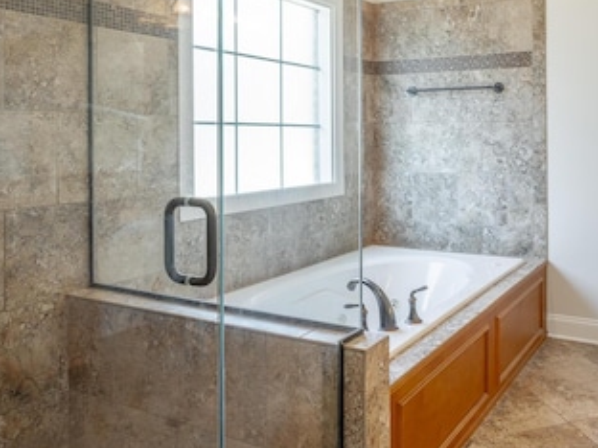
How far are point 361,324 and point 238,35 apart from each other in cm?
107

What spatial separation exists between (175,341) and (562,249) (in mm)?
2113

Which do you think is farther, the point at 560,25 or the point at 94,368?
the point at 560,25

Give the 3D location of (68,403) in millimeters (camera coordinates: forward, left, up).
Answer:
(2168, 735, -580)

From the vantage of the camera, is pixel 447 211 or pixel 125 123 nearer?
pixel 125 123

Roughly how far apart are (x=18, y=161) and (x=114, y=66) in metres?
0.45

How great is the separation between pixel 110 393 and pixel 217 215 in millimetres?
767

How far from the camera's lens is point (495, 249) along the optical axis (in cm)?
313

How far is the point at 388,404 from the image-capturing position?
66.4 inches

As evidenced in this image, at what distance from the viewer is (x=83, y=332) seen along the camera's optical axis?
2151mm

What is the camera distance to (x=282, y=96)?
214 cm

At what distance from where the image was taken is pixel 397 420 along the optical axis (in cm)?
176

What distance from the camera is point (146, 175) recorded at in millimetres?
2215

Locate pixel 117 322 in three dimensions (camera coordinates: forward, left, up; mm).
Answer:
(2095, 575, -313)

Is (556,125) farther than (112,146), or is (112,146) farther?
(556,125)

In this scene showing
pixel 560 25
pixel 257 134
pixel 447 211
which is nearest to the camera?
pixel 257 134

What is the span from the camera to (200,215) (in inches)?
85.5

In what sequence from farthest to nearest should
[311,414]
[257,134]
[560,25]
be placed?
[560,25], [257,134], [311,414]

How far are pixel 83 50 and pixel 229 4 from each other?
0.55m

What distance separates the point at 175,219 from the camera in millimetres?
2172

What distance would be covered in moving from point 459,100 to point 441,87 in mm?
137

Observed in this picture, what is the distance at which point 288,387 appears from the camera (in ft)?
5.49

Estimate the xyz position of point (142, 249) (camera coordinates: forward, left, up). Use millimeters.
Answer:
(2203, 534, -78)
